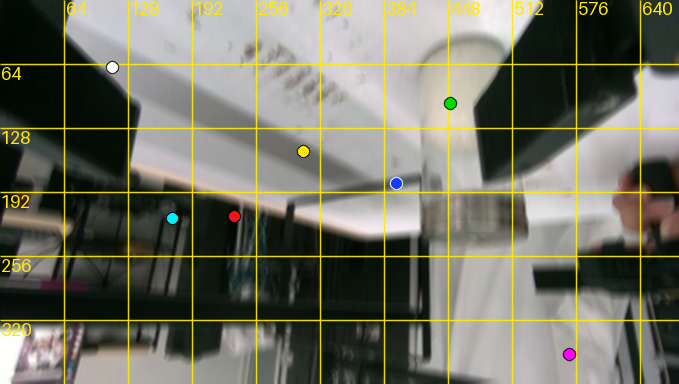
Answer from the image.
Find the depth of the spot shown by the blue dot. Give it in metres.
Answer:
0.384 m.
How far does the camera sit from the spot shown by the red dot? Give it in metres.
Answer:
2.580 m.
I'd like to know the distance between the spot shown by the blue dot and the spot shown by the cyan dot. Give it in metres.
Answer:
3.262 m.
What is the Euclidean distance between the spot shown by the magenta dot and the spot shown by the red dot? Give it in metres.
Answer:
2.135 m.
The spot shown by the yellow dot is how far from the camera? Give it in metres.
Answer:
0.325 m.
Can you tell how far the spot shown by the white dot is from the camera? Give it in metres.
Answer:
0.220 m.
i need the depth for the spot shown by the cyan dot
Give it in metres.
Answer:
3.209 m.
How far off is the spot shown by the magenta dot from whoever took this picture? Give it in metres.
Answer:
1.437 m.
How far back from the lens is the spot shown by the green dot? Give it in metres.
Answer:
0.169 m.
